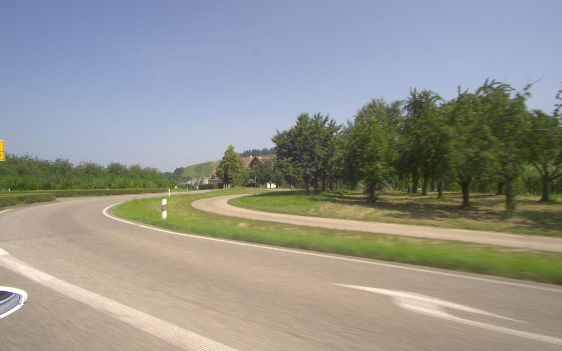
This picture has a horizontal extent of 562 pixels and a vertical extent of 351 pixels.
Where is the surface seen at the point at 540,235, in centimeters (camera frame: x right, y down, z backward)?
(941, 189, -1044)

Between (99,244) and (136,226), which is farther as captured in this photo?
(136,226)

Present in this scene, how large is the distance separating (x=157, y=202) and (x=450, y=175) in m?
21.9

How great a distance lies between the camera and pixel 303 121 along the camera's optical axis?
2745cm

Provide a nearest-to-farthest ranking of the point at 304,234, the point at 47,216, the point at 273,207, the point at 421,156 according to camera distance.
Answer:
the point at 304,234 < the point at 47,216 < the point at 273,207 < the point at 421,156

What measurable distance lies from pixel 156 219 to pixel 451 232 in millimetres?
11250

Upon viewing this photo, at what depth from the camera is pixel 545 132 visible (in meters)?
13.4

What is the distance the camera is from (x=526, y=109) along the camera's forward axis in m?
14.0

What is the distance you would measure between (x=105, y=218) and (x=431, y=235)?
13404 millimetres

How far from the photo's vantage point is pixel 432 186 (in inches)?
2663

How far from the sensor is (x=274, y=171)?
79558 mm

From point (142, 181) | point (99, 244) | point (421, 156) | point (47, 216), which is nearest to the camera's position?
point (99, 244)

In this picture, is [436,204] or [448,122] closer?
[448,122]

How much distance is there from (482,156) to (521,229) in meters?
3.54

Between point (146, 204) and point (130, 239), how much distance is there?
15.9 meters

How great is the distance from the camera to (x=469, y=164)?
15504 millimetres

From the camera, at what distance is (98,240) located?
762 centimetres

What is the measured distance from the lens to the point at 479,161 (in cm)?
1335

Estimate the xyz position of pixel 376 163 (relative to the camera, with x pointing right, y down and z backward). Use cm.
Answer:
(709, -128, -2138)

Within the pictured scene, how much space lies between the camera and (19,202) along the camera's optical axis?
19.6m

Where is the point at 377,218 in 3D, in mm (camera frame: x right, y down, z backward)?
(4915, 1818, -14633)

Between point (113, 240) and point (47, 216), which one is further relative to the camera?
point (47, 216)

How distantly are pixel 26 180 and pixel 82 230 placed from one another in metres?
50.8
